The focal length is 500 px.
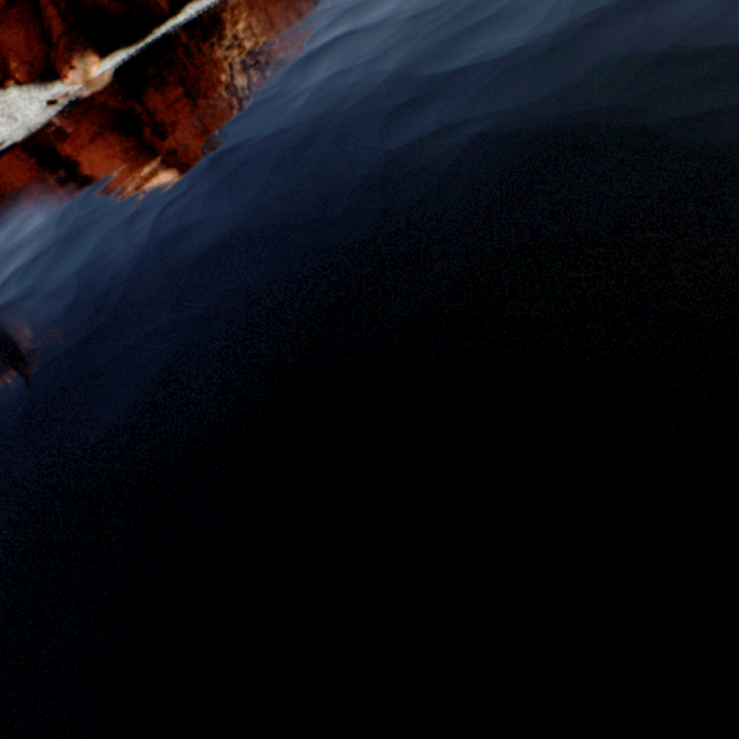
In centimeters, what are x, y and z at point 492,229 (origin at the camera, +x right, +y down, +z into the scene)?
(295, -344, 1201)

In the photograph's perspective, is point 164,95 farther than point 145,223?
Yes

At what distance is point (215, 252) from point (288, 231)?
110 inches

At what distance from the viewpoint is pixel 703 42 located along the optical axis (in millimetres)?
13301

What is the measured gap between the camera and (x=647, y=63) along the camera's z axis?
13702mm

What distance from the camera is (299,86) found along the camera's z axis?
22.7 meters

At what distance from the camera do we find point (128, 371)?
1415 cm

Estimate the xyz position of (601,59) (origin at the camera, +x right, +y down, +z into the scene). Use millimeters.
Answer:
(6905, -9314, 14659)

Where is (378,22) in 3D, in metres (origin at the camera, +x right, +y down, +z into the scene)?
(0.42, -17.32, 23.86)

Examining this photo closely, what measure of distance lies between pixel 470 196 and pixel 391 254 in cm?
264

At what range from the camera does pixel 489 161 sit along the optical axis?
1368 centimetres

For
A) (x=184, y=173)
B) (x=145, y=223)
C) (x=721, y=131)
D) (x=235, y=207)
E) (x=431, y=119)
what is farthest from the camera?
(x=184, y=173)

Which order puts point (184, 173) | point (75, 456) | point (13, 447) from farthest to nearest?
point (184, 173) > point (13, 447) > point (75, 456)

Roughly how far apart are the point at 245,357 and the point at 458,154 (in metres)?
8.54

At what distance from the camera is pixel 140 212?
67.9 ft

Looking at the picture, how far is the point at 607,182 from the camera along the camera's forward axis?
11508mm

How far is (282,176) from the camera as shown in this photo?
17811 millimetres

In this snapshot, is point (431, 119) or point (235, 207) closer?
point (431, 119)

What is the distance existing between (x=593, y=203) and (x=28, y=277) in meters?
22.2

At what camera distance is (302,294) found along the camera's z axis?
13.2 meters

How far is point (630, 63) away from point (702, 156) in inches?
202

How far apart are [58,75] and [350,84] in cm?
4144

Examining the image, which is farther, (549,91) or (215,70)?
(215,70)
